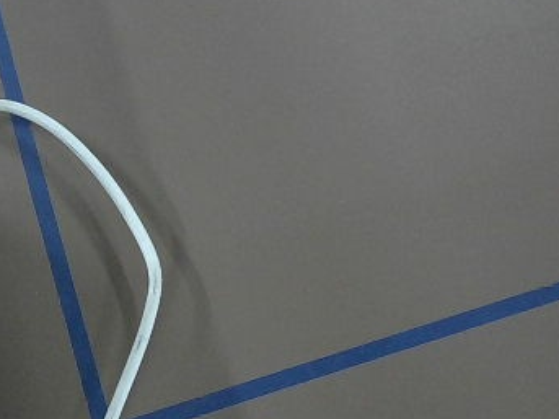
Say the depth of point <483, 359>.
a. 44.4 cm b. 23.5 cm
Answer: a.
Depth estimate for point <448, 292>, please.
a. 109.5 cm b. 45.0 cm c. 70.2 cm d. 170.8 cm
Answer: b.
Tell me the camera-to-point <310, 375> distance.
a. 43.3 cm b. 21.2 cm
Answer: a.
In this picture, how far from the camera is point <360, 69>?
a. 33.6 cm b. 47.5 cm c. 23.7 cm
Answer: b.
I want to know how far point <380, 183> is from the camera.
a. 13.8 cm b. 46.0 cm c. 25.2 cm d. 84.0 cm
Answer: b.
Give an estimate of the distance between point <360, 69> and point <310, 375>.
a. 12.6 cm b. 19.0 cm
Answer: b.
